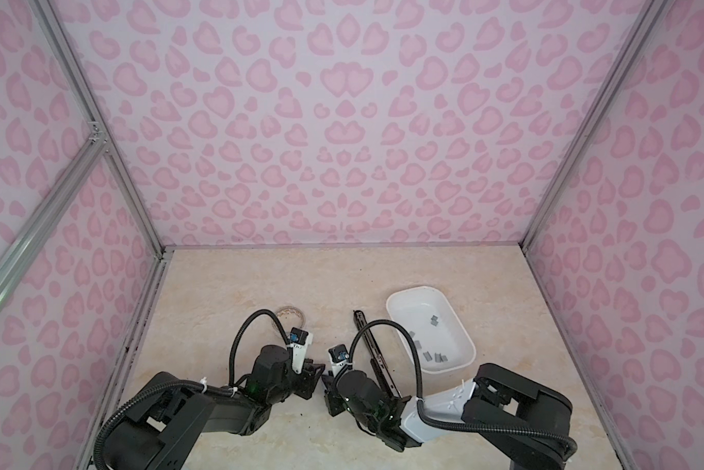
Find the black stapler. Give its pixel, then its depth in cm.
(381, 370), 93.3 cm
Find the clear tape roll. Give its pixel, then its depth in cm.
(287, 315), 106.5 cm
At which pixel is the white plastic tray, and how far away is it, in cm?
(442, 342), 100.8 cm
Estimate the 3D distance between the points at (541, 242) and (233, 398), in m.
1.055
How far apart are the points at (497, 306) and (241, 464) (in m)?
0.784
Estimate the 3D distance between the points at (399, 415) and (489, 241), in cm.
80.0
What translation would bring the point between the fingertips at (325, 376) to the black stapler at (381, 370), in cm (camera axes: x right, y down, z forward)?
13.5, -1.0, 2.1
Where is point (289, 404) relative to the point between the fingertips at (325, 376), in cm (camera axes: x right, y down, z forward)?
-8.5, 6.5, 0.0
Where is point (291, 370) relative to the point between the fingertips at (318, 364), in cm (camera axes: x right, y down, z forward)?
-5.9, -1.0, -9.5
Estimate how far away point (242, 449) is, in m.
0.845
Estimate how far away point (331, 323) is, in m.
1.053
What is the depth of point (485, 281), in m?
1.143
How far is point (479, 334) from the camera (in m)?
1.018
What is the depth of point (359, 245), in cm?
125.2
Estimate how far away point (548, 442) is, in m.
0.466
